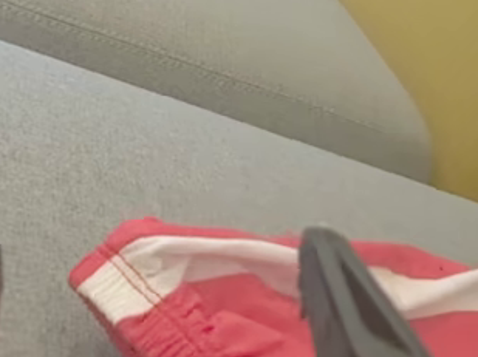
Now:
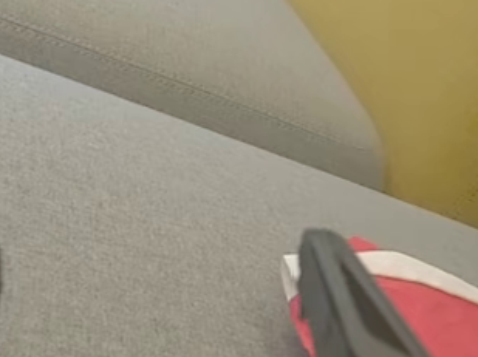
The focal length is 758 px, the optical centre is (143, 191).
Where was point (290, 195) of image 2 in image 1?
[343, 196]
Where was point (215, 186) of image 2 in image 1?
[269, 192]
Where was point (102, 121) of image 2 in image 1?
[148, 124]
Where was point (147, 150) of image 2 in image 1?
[196, 155]
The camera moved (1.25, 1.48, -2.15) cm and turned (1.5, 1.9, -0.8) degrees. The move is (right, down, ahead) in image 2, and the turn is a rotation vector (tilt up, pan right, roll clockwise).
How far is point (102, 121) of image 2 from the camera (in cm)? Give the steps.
Same point in image 1: (148, 124)
Lens distortion: small
With the camera's turn undone = (148, 124) rotated by (-1.5, -1.9, 0.8) degrees = (124, 144)
Disparity in y = 144 - 121 = 23 px
Pixels from centre = 144 - 191 = -47 px
Depth = (focal length * move down - pixels from centre * move ahead) / disparity = (758 * 1.48 - (-47) * (-2.15)) / 23 = (1121.84 - 101.05) / 23 = 1020.79 / 23 = 44.4 cm
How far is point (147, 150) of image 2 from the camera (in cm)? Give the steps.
Same point in image 1: (196, 155)
Lens distortion: small
With the camera's turn undone = (196, 155) rotated by (-1.5, -1.9, 0.8) degrees = (171, 175)
Disparity in y = 175 - 150 = 25 px
Pixels from centre = 175 - 191 = -16 px
Depth = (focal length * move down - pixels from centre * move ahead) / disparity = (758 * 1.48 - (-16) * (-2.15)) / 25 = (1121.84 - 34.4) / 25 = 1087.44 / 25 = 43.5 cm
